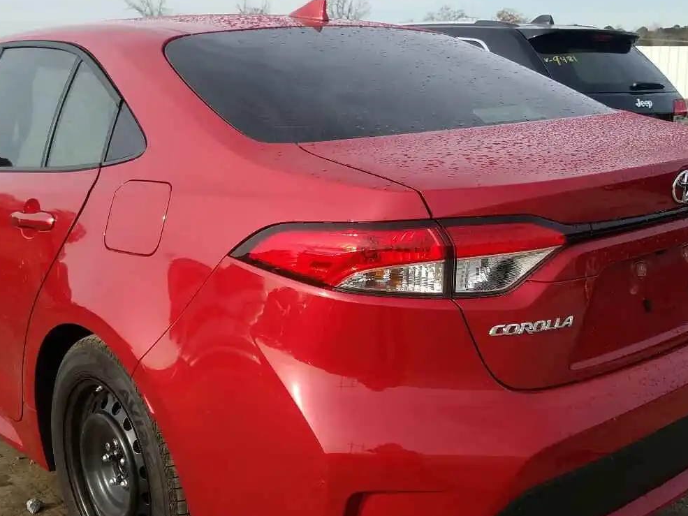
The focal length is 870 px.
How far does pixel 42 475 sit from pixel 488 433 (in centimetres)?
205

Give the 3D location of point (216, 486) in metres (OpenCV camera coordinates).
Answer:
(-0.29, 0.52, 1.96)

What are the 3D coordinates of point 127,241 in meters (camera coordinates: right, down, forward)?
(-0.54, -0.04, 2.14)

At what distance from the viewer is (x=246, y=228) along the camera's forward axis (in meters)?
1.87

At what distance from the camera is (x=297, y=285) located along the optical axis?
1767 mm

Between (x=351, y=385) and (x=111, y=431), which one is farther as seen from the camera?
(x=111, y=431)

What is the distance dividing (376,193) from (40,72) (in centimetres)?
157

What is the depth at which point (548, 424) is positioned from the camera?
179cm

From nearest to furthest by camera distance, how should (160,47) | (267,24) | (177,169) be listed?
1. (177,169)
2. (160,47)
3. (267,24)

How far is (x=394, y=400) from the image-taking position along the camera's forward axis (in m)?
1.74

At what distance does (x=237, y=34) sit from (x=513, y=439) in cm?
159

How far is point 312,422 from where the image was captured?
5.74 feet

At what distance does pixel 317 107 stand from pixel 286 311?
70cm

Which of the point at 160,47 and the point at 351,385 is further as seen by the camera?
the point at 160,47

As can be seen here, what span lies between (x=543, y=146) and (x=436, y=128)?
293mm

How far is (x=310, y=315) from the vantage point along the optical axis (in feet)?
5.72

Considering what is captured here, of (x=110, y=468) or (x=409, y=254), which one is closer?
(x=409, y=254)

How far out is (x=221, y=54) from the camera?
2.51 metres

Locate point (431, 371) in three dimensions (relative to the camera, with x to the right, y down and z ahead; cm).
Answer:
(17, 23, 175)

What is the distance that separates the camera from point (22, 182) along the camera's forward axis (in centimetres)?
262

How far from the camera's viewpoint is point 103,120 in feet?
7.97

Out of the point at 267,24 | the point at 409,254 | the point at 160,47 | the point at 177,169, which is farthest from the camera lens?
the point at 267,24

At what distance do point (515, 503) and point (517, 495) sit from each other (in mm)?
20
